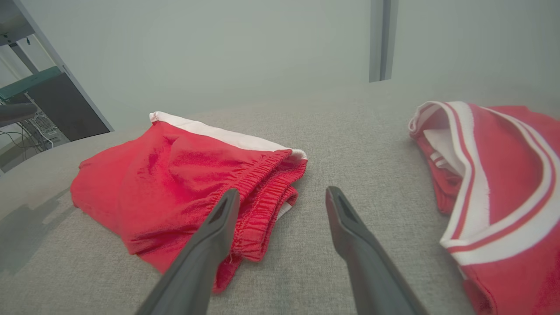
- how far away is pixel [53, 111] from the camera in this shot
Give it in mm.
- Close to 999 millimetres.
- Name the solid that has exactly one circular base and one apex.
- A cone.
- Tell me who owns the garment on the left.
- Can't tell from the photo.
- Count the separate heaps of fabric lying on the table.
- There are two heaps of fabric on the table.
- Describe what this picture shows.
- Two crumpled red and white garments lie on a grey speckled table, with a pair of dark gripper fingers reaching in from the bottom edge.
